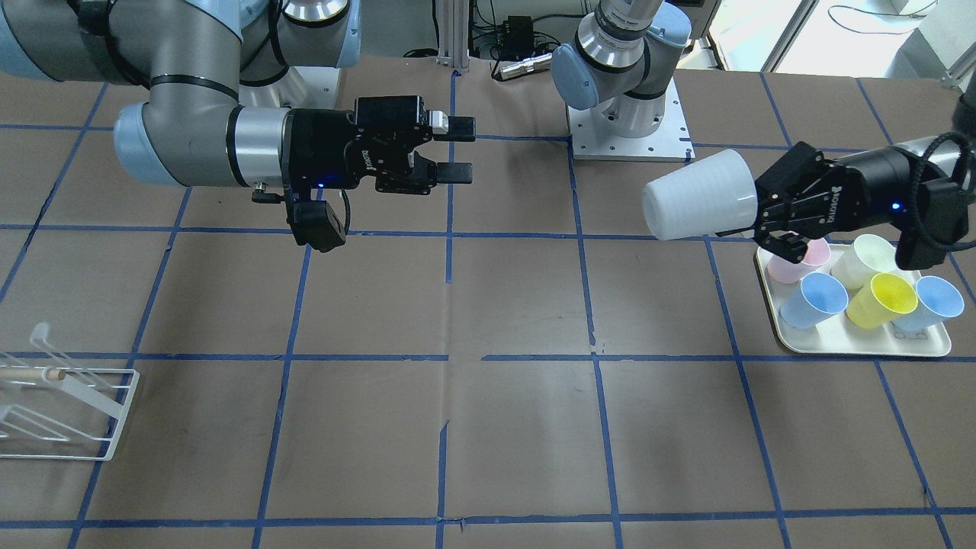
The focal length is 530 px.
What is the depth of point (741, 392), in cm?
84.2
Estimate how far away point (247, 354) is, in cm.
83.8
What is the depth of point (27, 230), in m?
0.93
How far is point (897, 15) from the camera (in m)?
2.62
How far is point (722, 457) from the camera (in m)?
0.80
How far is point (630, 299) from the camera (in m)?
0.92
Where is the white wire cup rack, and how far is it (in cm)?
(51, 409), 78.0 cm
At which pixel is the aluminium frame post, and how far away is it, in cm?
(452, 15), 109.2 cm
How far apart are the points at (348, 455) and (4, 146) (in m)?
0.93
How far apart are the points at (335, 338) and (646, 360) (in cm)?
50.7
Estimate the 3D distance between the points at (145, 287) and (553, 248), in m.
0.70
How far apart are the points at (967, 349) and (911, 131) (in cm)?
52.6
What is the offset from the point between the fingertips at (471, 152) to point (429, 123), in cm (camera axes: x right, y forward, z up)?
-3.5, -6.0, 1.1
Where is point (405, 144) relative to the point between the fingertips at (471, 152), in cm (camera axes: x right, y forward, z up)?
-5.8, -4.8, -0.5
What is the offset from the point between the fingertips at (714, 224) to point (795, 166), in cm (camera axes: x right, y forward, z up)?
6.0, -3.7, 5.0
